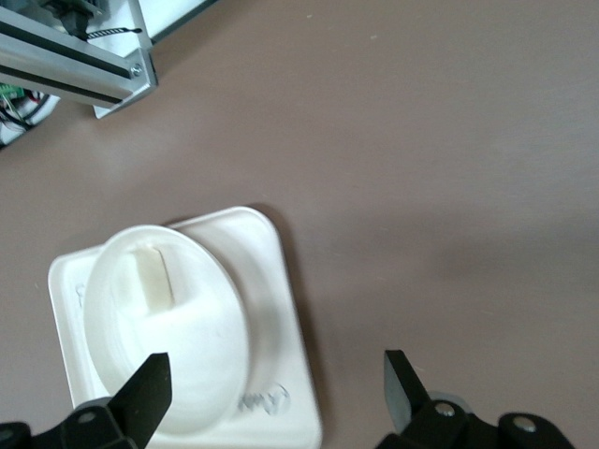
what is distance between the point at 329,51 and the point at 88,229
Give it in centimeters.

31.4 cm

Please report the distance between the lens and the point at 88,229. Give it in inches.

15.5 in

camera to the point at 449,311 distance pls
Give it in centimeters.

25.1 cm

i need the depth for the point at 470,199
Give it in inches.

9.5 in

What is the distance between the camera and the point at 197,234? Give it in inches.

13.1 in

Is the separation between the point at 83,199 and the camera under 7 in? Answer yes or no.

No

